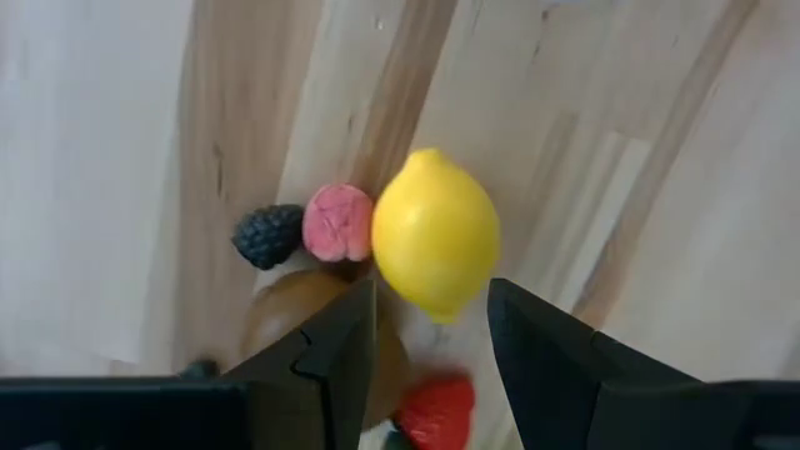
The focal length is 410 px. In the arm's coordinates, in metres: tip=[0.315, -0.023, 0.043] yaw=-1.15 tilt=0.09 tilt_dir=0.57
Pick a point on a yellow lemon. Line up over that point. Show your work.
Yellow lemon: pixel (435, 231)
Where the gripper would land: (435, 268)
Offset right in the picture ≈ 0.000 m
Offset up in the picture ≈ 0.012 m
Picture right, in the arm's axes = (cos(yaw), sin(yaw)) = (cos(-1.15), sin(-1.15)) = (0.408, -0.913)
Picture up, in the arm's axes = (-sin(yaw), cos(yaw)) = (0.913, 0.408)
Move = offset right × picture right + offset up × picture up = 0.000 × (0.408, -0.913) + 0.012 × (0.913, 0.408) = (0.011, 0.005) m
Target = tip + move = (0.315, -0.023) + (0.011, 0.005) = (0.326, -0.018) m
Length of the move = √(0.011² + 0.005²) = 0.012 m
Lined up to begin with (within 0.02 m)? 0.012 < 0.02, so yes
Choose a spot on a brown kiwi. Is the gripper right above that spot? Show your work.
Brown kiwi: pixel (283, 308)
Where the gripper would land: (435, 268)
Offset right in the picture ≈ -0.052 m
Offset up in the picture ≈ -0.016 m
Picture right, in the arm's axes = (cos(yaw), sin(yaw)) = (cos(-1.15), sin(-1.15)) = (0.408, -0.913)
Picture up, in the arm's axes = (-sin(yaw), cos(yaw)) = (0.913, 0.408)
Move = offset right × picture right + offset up × picture up = -0.052 × (0.408, -0.913) + (-0.016) × (0.913, 0.408) = (-0.036, 0.041) m
Target = tip + move = (0.315, -0.023) + (-0.036, 0.041) = (0.279, 0.018) m
Length of the move = √((-0.036)² + 0.041²) = 0.055 m
Lined up (within 0.02 m)? 0.055 ≥ 0.02, so no
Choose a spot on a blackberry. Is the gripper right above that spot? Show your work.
Blackberry: pixel (266, 235)
Where the gripper would land: (435, 268)
Offset right in the picture ≈ -0.062 m
Offset up in the picture ≈ 0.006 m
Picture right, in the arm's axes = (cos(yaw), sin(yaw)) = (cos(-1.15), sin(-1.15)) = (0.408, -0.913)
Picture up, in the arm's axes = (-sin(yaw), cos(yaw)) = (0.913, 0.408)
Move = offset right × picture right + offset up × picture up = -0.062 × (0.408, -0.913) + 0.006 × (0.913, 0.408) = (-0.020, 0.059) m
Target = tip + move = (0.315, -0.023) + (-0.020, 0.059) = (0.295, 0.036) m
Length of the move = √((-0.020)² + 0.059²) = 0.062 m
Lined up (within 0.02 m)? 0.062 ≥ 0.02, so no
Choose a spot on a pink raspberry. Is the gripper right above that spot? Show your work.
Pink raspberry: pixel (338, 224)
Where the gripper would land: (435, 268)
Offset right in the picture ≈ -0.035 m
Offset up in the picture ≈ 0.010 m
Picture right, in the arm's axes = (cos(yaw), sin(yaw)) = (cos(-1.15), sin(-1.15)) = (0.408, -0.913)
Picture up, in the arm's axes = (-sin(yaw), cos(yaw)) = (0.913, 0.408)
Move = offset right × picture right + offset up × picture up = -0.035 × (0.408, -0.913) + 0.010 × (0.913, 0.408) = (-0.005, 0.036) m
Target = tip + move = (0.315, -0.023) + (-0.005, 0.036) = (0.310, 0.013) m
Length of the move = √((-0.005)² + 0.036²) = 0.036 m
Lined up (within 0.02 m)? 0.036 ≥ 0.02, so no
